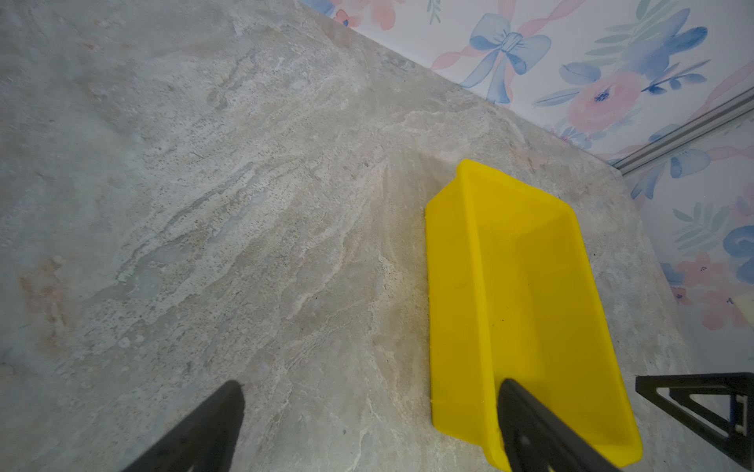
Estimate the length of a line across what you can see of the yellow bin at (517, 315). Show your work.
Real span ≈ 18.1 cm
Edges: (429, 317), (602, 311)
Span in pixels = √((602 - 429)² + (317 - 311)²) = 173 px
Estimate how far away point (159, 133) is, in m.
0.220
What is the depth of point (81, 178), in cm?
18.7
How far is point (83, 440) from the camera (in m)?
0.145
